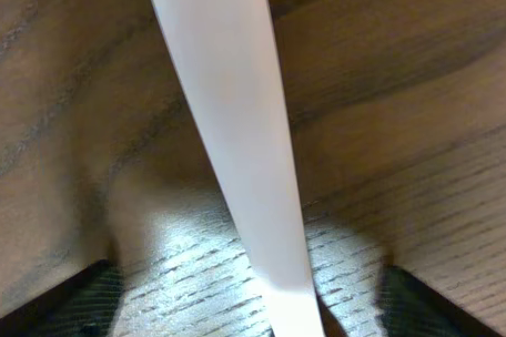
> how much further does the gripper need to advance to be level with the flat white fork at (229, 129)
6 mm.
